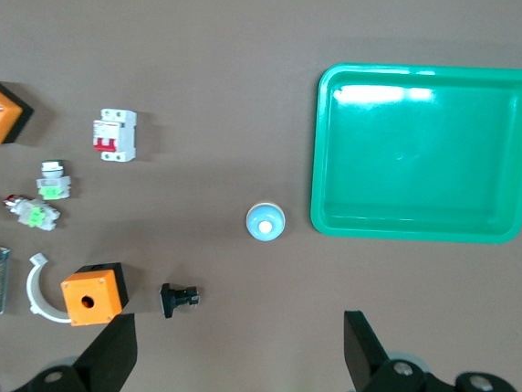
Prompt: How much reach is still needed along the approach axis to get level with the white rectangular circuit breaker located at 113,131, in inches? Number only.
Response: 14.3

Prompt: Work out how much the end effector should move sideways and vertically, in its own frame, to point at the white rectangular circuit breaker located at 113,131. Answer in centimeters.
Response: 20.3 left, 10.4 up

